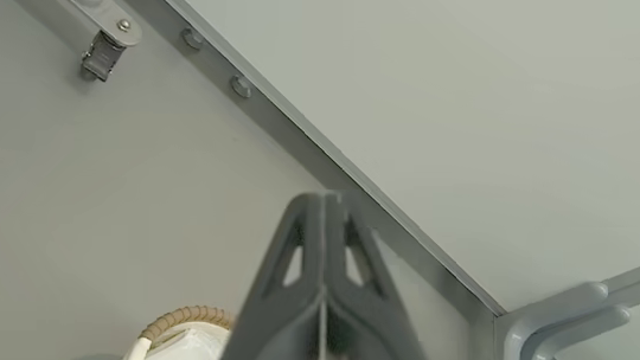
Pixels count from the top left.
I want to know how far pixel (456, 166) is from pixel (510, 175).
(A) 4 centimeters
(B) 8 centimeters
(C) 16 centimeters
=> B
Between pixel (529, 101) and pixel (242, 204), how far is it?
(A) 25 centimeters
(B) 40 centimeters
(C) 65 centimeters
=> B
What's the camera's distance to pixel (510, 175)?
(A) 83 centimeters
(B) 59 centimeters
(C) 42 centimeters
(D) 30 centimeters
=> A
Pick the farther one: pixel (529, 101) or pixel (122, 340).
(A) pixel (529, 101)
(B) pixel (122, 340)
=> A
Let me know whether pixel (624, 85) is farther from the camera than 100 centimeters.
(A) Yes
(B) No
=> B
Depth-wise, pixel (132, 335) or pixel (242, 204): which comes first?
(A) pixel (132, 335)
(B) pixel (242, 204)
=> A
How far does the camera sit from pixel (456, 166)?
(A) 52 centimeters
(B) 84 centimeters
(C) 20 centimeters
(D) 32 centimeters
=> B
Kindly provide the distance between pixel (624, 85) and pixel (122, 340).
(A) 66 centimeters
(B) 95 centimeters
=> A
